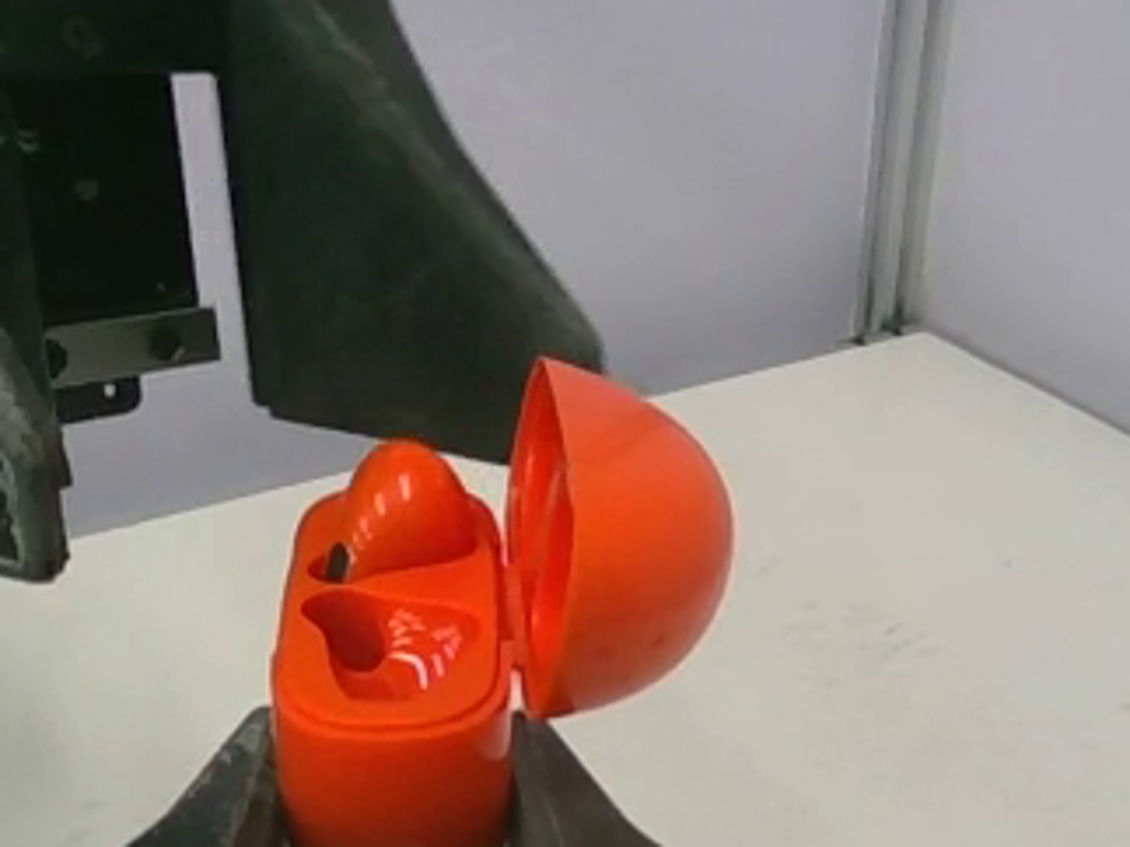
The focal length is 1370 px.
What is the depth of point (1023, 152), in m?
0.788
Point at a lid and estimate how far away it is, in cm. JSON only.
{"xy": [613, 519], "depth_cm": 10.8}
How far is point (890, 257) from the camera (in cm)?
90.6
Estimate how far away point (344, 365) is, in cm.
18.6
